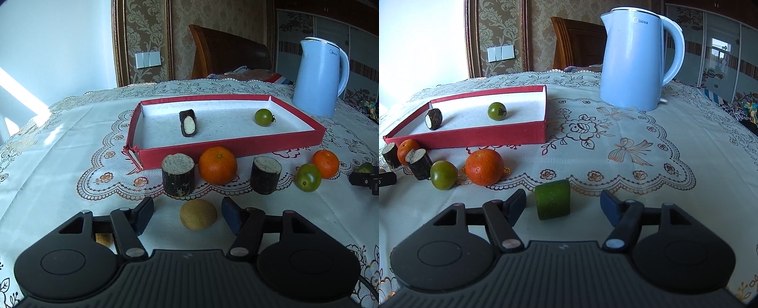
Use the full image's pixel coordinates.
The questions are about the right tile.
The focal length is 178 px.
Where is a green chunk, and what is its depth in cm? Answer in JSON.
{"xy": [553, 200], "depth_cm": 13.5}
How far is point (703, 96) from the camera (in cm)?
55.0
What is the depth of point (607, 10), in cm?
133.2
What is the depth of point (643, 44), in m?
0.286
